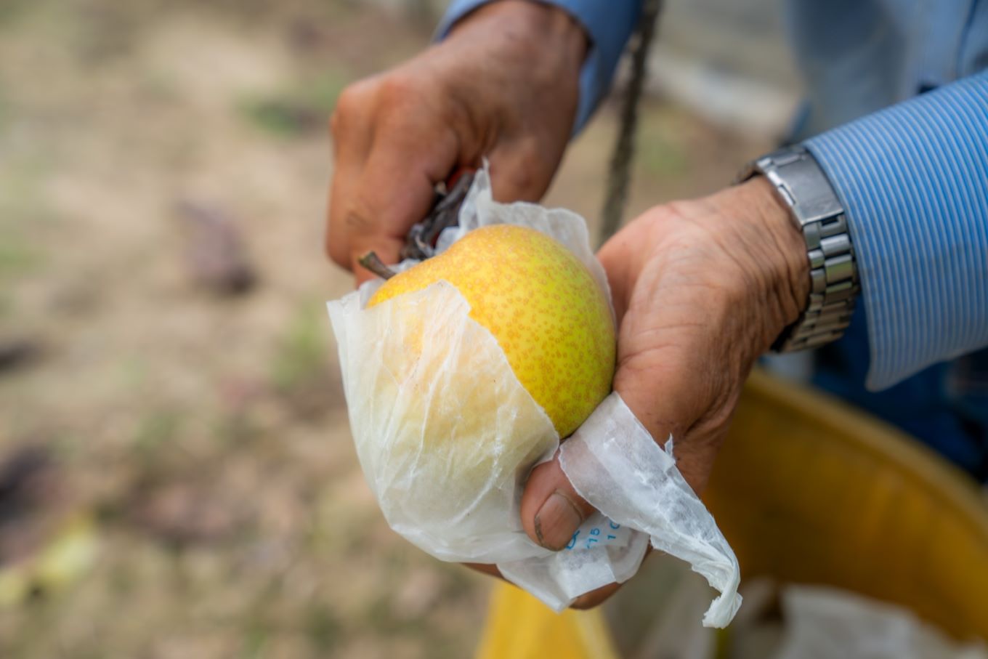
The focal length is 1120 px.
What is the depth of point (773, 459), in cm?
61.9
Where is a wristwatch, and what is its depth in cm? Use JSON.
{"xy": [820, 246], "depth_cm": 41.6}
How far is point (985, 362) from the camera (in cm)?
54.6
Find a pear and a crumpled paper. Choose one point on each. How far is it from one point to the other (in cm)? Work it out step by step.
Pear: at (529, 313), depth ≈ 40.2 cm
Crumpled paper: at (505, 439), depth ≈ 39.1 cm
Offset across the image ≈ 4.5 cm
Depth offset = 40.2 − 39.1 = 1.1 cm
Total distance = √(offset across the image² + depth offset²) = √(4.5² + 1.1²) = 4.6 cm
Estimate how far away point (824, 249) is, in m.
0.415
